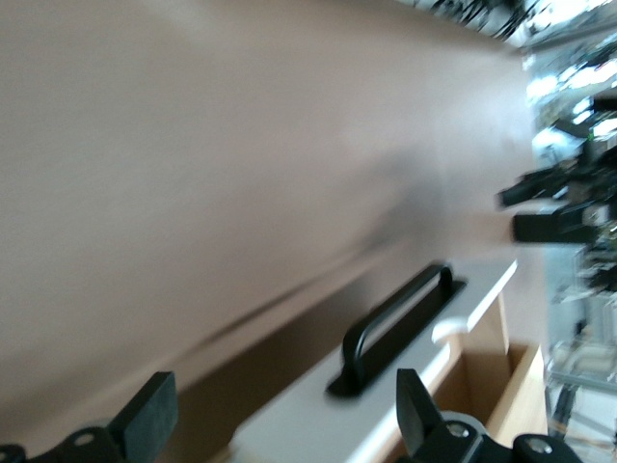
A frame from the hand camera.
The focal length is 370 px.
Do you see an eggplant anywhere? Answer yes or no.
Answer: No
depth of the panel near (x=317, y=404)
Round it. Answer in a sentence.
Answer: The distance from the camera to the panel near (x=317, y=404) comes out to 10 inches.
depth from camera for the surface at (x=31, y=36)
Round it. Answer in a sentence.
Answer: Along the camera's viewing axis, the surface at (x=31, y=36) is 10 inches out.
